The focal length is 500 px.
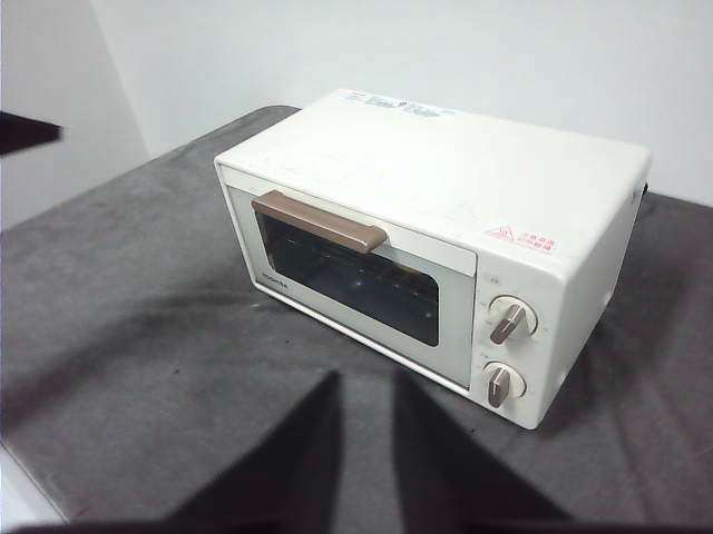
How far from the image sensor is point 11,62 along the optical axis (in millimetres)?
1229

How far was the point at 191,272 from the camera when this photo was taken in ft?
2.278

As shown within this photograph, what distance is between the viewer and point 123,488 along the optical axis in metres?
0.456

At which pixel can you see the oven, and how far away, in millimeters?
[468, 168], 448 millimeters

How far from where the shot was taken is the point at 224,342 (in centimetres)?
58.7

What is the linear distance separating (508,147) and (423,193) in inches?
4.34

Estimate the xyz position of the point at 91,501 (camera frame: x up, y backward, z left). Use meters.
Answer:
(-0.210, -0.448, 0.243)

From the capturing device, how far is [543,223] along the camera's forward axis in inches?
14.80

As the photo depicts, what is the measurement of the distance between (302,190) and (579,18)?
0.493 m

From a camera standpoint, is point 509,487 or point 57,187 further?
point 57,187

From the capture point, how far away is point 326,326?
59.4 centimetres

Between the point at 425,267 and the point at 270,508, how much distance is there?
0.347 meters

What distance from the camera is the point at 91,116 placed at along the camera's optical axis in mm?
1437

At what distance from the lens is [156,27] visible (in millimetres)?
1222

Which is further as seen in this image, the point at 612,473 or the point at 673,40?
the point at 673,40

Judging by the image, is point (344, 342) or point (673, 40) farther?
point (673, 40)

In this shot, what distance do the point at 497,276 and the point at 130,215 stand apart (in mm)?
668

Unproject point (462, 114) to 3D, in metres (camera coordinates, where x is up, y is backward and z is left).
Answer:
(0.163, -0.539, -0.104)
